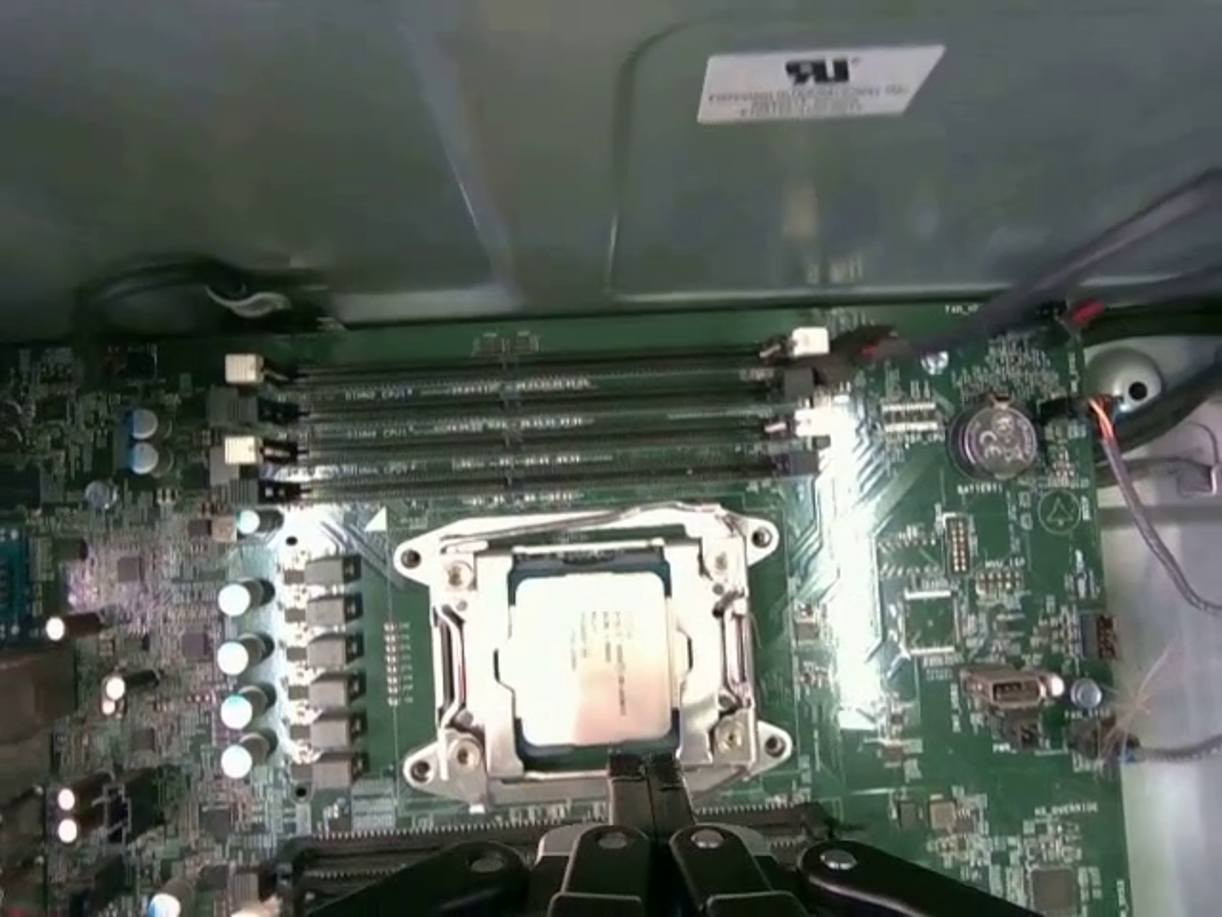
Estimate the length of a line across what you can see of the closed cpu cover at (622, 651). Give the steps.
Actual size ~ 8.3 cm
Opposite edges: (433, 662), (752, 644)
Apparent size = sqrt((752 - 433)**2 + (662 - 644)**2) = 320 px
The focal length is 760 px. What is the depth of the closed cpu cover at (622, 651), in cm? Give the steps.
Depth = focal length * actual size / apparent size = 760 * 8.3 / 320 = 19.7 cm
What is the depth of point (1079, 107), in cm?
11.1
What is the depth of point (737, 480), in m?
0.20
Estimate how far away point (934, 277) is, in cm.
19.6
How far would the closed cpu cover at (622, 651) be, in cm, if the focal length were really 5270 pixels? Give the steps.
Depth = focal length * actual size / apparent size = 5270 * 8.3 / 320 = 136.7 cm
